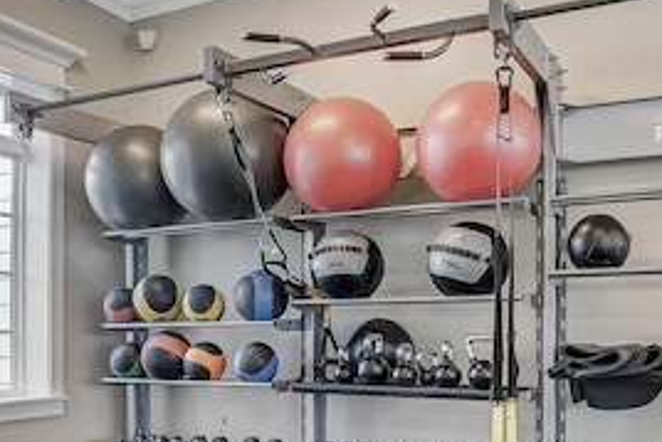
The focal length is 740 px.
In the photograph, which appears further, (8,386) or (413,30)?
(8,386)

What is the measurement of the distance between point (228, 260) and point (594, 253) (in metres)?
2.12

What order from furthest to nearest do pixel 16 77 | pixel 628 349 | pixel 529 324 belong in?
pixel 16 77 > pixel 529 324 > pixel 628 349

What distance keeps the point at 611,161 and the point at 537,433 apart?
125 cm

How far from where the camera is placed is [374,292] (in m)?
3.60

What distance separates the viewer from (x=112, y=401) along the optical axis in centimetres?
453

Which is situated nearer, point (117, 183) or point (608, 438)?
point (608, 438)

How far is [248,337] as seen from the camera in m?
4.15

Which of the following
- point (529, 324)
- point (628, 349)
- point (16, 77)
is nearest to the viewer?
point (628, 349)

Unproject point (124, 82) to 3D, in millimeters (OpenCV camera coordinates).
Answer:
(-1282, -843, 4782)

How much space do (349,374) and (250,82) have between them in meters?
1.40

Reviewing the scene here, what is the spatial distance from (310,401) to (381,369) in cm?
67

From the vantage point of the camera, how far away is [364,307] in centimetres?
385

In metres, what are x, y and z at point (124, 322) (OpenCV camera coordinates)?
(-1.12, 0.56, 4.03)

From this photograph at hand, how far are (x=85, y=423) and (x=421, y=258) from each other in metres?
2.23

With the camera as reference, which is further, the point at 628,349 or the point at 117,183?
the point at 117,183

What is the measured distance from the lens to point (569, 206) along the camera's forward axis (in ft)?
10.8

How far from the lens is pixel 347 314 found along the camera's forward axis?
12.7 feet

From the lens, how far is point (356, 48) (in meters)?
2.95

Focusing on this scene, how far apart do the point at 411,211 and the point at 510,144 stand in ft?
1.81

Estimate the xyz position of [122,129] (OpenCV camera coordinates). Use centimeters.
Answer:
(-109, -46, 398)

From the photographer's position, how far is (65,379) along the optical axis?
424 centimetres

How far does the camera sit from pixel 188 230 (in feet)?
12.9
